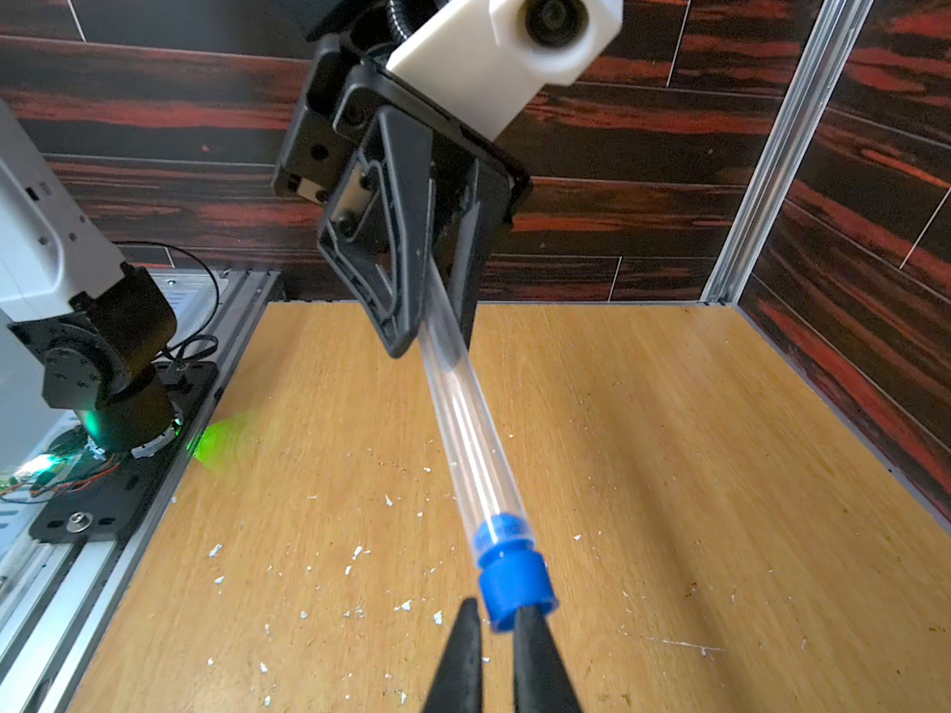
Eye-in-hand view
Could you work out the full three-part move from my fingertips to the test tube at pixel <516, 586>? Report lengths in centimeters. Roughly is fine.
1 centimeter right, then 1 centimeter up, then 0 centimeters back
